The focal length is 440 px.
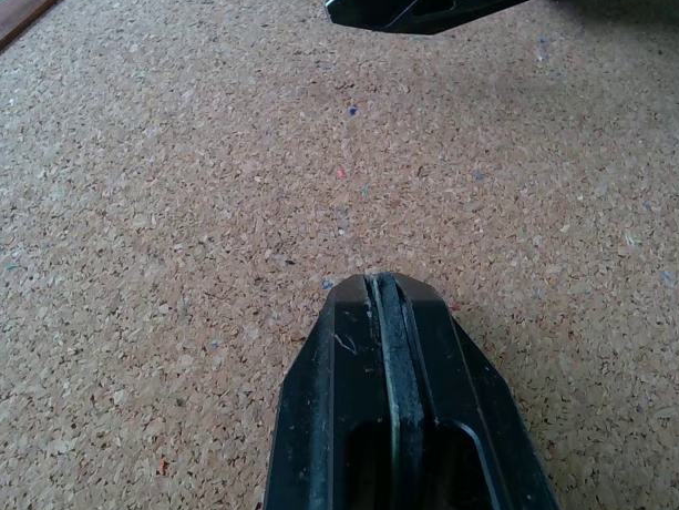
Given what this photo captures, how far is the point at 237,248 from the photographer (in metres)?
0.12

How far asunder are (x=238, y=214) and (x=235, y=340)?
36 mm

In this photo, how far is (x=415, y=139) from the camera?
0.13 meters

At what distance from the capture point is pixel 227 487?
87 mm

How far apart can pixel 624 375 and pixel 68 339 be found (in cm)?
12.9

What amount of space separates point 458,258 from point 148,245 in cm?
8.1

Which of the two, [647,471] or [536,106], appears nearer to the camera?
[647,471]

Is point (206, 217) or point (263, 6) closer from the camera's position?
point (206, 217)

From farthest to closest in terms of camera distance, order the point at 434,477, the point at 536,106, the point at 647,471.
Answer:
the point at 536,106 → the point at 647,471 → the point at 434,477

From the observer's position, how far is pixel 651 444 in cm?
9.1

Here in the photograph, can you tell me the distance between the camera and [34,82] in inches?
5.83

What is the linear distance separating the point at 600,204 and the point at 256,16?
13.7 cm

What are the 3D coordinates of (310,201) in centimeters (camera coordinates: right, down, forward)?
(-0.8, -1.5, 12.2)

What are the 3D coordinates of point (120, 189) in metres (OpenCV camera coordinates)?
(-0.063, -0.019, 0.125)

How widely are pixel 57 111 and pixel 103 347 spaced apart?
3.46 inches

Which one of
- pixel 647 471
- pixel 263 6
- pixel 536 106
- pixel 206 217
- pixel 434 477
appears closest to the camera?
pixel 434 477

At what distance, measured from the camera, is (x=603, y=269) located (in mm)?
111

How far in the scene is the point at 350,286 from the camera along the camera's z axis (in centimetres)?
9.0

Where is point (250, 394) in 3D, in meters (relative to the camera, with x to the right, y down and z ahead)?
(-0.020, 0.031, 0.096)

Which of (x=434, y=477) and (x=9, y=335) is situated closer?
(x=434, y=477)

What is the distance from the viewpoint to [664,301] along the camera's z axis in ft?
0.35

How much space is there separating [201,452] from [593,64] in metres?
0.17

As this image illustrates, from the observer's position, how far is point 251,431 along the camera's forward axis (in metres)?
0.09
